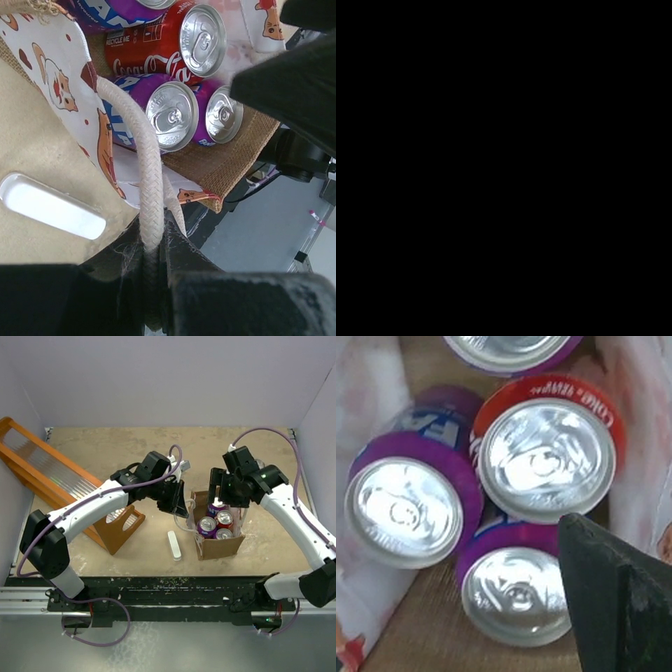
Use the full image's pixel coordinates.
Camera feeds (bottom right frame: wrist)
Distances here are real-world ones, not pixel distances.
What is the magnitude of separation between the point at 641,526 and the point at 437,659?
0.109 meters

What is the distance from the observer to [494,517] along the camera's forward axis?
0.249 m

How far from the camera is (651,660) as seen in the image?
0.094m

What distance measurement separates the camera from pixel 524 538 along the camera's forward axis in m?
0.238

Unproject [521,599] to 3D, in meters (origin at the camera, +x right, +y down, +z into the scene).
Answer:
(0.007, 0.043, 0.246)

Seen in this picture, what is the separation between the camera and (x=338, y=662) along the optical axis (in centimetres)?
43.6

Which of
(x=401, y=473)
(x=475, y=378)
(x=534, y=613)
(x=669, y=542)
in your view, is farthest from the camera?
(x=475, y=378)

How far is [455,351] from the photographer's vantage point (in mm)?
198

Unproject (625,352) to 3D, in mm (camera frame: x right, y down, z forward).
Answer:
(52, -65, 230)

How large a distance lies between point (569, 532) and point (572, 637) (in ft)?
0.409

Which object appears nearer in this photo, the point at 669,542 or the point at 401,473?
the point at 669,542

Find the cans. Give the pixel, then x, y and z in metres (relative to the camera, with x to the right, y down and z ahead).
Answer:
(547, 455), at (0.017, -0.019, 0.213)

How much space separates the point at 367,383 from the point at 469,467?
11.1cm

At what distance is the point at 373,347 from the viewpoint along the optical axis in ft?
0.992

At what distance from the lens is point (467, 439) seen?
0.248 m

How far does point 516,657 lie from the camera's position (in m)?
0.251

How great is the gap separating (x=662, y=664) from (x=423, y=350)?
0.865 feet

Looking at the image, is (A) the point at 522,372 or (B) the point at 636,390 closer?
(A) the point at 522,372
